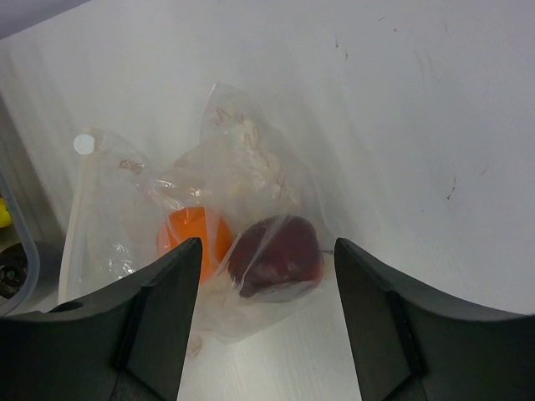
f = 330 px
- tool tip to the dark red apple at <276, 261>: 0.14 m
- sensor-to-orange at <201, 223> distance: 0.31 m
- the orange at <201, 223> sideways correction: Left 0.06 m
